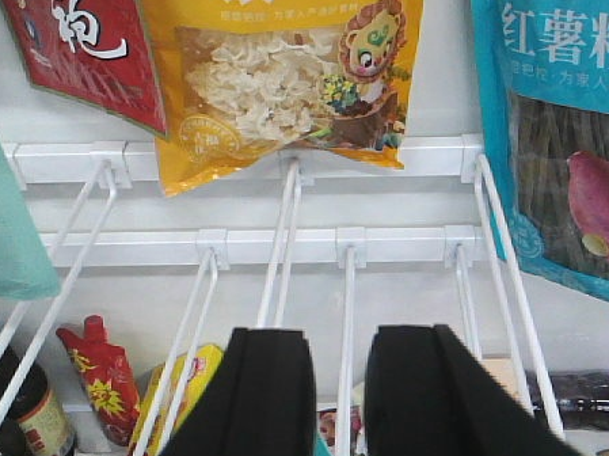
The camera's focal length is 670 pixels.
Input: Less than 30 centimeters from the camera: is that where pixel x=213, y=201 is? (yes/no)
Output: No
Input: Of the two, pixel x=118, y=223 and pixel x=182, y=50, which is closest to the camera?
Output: pixel x=182, y=50
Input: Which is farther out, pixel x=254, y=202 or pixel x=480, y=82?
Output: pixel x=254, y=202
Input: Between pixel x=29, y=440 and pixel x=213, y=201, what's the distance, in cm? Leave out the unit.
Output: 31.7
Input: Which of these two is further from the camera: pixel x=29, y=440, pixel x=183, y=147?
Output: pixel x=29, y=440
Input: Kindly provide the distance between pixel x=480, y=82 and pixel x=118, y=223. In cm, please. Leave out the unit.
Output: 34.2
